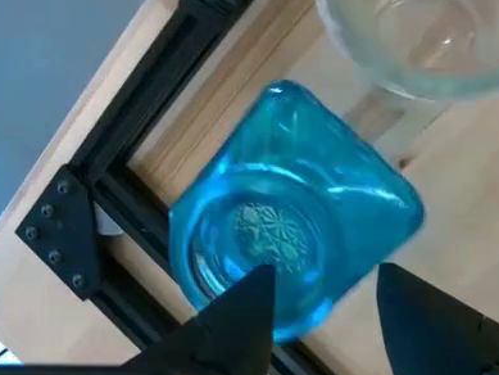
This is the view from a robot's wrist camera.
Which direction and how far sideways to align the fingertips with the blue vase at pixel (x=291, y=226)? My estimate is 1cm to the left.
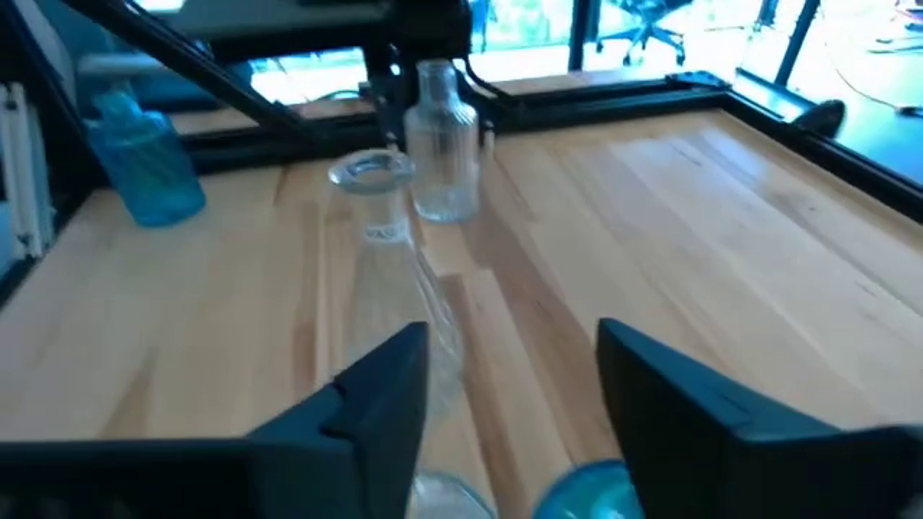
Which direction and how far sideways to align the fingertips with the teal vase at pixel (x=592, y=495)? My estimate is 3cm to the right.
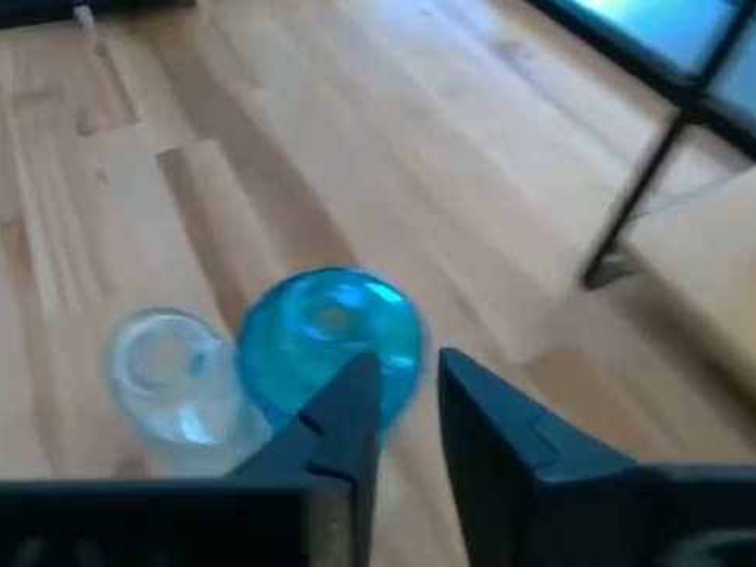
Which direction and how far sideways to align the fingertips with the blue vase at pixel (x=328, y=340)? My estimate is 2cm to the left.
